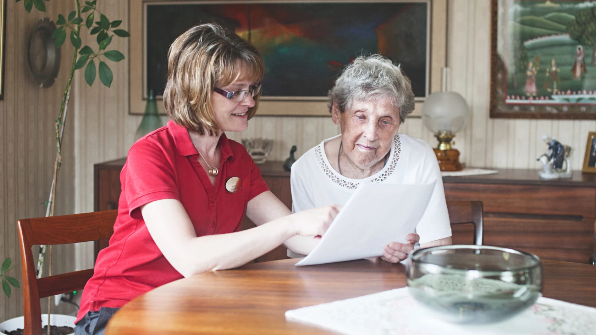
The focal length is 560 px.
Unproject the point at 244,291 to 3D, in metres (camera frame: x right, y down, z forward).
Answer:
(-0.11, 0.26, 1.15)

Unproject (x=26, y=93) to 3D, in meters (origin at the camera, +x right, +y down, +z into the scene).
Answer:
(-1.41, -0.39, 2.90)

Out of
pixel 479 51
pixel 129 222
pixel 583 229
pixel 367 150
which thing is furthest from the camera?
pixel 479 51

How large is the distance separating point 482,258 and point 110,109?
3088 mm

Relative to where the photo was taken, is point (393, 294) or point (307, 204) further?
point (307, 204)

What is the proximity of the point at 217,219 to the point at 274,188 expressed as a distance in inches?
55.6

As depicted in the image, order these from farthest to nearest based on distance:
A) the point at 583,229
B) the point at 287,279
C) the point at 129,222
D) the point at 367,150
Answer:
1. the point at 583,229
2. the point at 367,150
3. the point at 129,222
4. the point at 287,279

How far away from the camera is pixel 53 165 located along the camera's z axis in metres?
3.23

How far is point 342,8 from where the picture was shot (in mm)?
3404

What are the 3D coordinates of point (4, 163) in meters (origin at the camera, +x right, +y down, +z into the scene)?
(-1.44, -0.02, 2.73)

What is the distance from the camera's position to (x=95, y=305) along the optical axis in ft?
4.67

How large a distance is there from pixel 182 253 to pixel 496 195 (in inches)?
80.3

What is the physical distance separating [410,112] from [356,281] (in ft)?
3.01

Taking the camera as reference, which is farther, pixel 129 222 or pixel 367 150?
pixel 367 150

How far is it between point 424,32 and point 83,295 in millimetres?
2563

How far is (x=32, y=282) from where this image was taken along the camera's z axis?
1.49 metres

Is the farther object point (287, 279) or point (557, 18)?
point (557, 18)

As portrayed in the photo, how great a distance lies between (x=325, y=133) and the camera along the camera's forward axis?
3.52 meters

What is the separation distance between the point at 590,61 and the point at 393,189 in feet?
8.53

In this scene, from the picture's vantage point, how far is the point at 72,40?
8.20 feet

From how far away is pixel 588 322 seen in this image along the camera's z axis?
98 centimetres

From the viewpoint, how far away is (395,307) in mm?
1041

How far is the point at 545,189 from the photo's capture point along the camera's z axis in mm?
2811
